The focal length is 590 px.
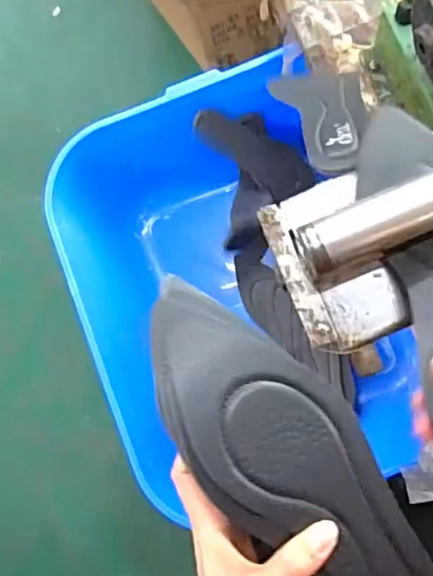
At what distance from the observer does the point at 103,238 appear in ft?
2.902

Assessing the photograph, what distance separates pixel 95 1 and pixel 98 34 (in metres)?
0.070

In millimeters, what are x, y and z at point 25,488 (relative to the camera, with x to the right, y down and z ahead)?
(-470, 496, 1433)

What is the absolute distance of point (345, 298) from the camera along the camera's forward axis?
42.8 centimetres

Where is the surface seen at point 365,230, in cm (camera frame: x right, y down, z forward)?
(9.7, -3.7, 38.5)

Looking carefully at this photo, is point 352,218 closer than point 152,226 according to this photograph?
Yes

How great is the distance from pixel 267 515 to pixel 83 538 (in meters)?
1.209

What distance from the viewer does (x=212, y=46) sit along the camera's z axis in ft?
3.907

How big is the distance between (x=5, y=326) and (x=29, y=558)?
567mm

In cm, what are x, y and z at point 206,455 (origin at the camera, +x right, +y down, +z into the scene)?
(-0.5, 8.8, 30.9)

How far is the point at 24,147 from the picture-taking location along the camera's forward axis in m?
1.415

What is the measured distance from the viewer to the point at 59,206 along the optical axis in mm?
824

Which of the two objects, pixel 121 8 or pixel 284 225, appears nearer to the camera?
pixel 284 225

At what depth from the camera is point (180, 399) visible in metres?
0.316

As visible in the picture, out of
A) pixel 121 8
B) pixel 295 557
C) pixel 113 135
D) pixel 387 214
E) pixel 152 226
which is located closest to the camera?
pixel 295 557

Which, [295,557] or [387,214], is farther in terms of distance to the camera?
[387,214]

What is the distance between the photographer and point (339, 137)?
0.464 metres

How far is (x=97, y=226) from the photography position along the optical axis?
87.3cm

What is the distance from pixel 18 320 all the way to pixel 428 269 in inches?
48.04

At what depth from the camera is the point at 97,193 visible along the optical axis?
86.1 cm

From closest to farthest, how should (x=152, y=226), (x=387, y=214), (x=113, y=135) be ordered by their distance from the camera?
(x=387, y=214) → (x=113, y=135) → (x=152, y=226)

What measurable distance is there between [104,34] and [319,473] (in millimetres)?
1334

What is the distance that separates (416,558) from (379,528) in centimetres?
2.8
